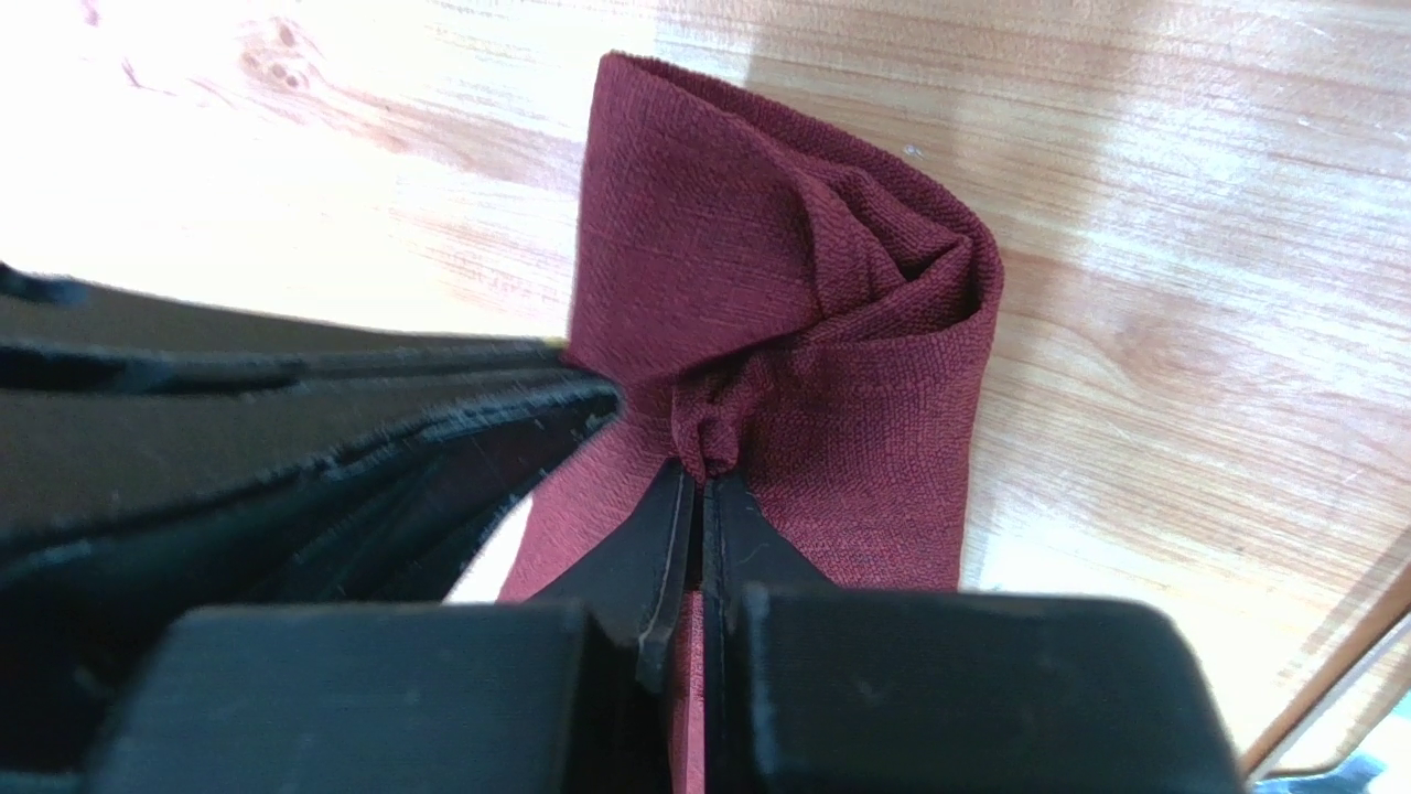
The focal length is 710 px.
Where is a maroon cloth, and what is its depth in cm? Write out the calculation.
Position in the image: (786, 299)
Edge pixels: (570, 328), (976, 402)
Apparent size = sqrt((976 - 570)**2 + (402 - 328)**2) = 413 px
Physical size ~ 7.9 cm
Depth = focal length * physical size / apparent size = 710 * 7.9 / 413 = 13.6 cm
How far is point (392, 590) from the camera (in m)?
0.111
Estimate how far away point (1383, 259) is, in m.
0.111
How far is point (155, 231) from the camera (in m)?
0.255
